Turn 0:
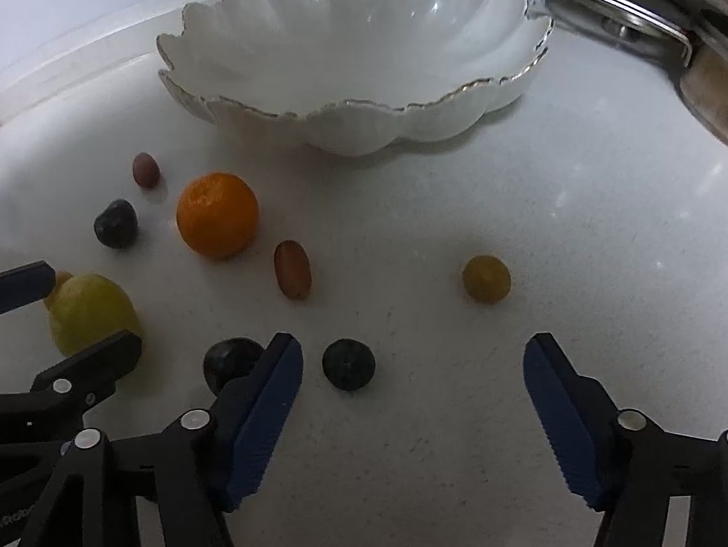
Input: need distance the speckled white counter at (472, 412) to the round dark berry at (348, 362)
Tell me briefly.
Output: Around 5.6 centimetres, point to point.
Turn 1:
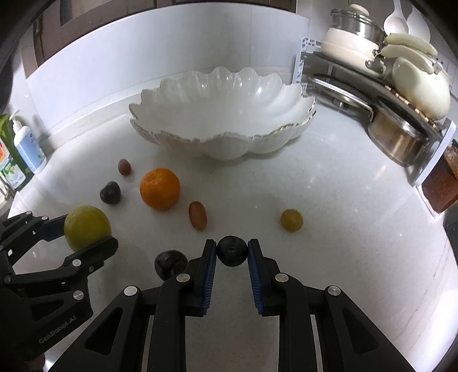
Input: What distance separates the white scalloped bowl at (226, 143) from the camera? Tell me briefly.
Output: Approximately 15.7 centimetres.
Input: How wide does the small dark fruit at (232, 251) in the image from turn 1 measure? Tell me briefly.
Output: That'd be about 2.2 centimetres.
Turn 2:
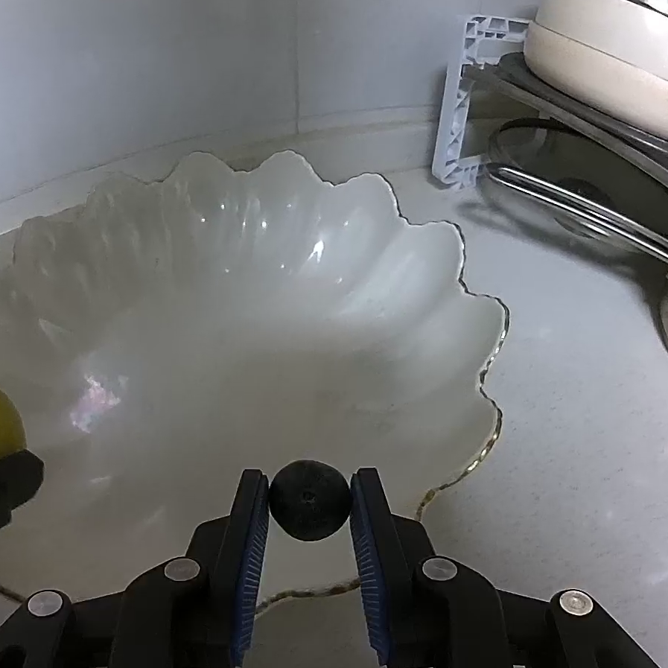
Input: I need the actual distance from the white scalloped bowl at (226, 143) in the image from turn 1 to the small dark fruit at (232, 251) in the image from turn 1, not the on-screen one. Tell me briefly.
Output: Estimated: 9.6 centimetres.
